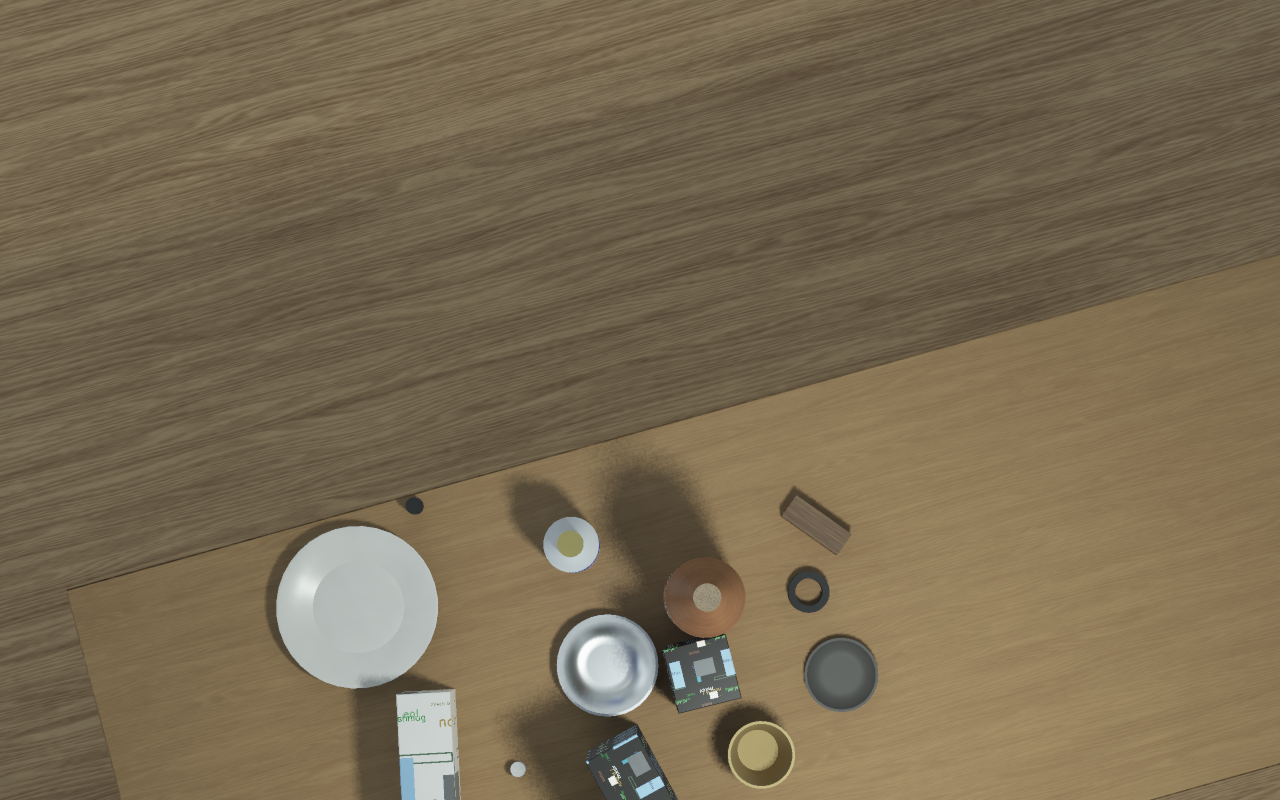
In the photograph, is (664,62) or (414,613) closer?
(414,613)

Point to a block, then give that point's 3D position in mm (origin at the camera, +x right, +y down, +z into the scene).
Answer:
[816, 525], at (206, 147, 3187)

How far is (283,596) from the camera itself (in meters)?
3.188

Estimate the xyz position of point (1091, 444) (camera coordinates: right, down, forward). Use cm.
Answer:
(53.4, 5.3, 322.0)

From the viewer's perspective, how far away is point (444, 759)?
10.169 ft

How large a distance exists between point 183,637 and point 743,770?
67.5 centimetres

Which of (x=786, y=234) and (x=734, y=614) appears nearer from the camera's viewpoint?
(x=734, y=614)

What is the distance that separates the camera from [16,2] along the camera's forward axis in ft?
13.829

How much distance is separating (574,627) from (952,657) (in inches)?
17.56

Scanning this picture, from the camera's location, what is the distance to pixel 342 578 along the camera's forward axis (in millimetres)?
3204

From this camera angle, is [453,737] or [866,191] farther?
[866,191]

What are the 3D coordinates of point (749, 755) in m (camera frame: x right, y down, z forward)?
(0.128, 0.416, 3.190)

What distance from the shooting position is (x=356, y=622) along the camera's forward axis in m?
3.201

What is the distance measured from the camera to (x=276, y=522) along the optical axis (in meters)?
4.158

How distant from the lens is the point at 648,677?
3.184m

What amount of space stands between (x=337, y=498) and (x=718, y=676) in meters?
1.298

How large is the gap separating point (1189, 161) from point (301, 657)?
173.8cm

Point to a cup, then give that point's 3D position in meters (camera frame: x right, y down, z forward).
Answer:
(761, 754), at (0.142, 0.415, 3.190)

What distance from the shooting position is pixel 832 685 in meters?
3.196
